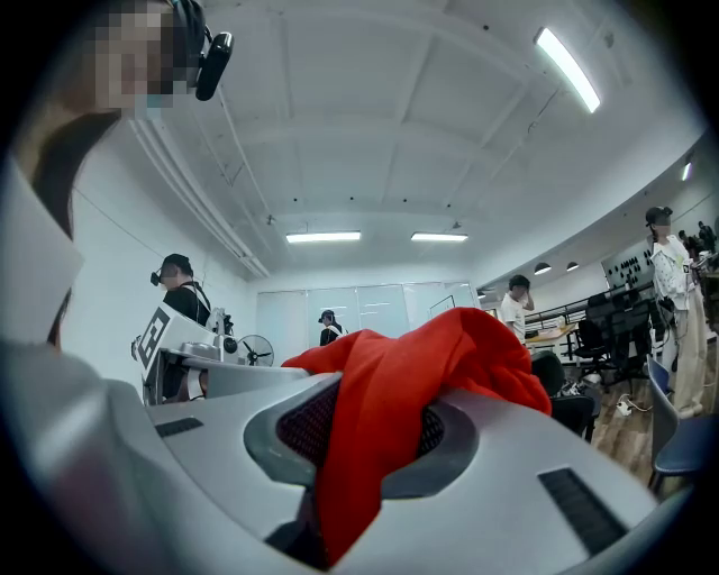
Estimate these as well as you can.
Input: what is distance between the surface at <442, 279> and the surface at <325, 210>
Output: 10.6 ft
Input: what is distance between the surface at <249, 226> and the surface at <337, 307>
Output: 8.4 ft
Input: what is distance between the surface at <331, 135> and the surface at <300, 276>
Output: 9.2 ft
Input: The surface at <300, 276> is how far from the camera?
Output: 12.2 ft
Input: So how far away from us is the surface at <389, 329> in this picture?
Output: 11.9 ft
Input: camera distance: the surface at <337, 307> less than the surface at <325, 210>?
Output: no
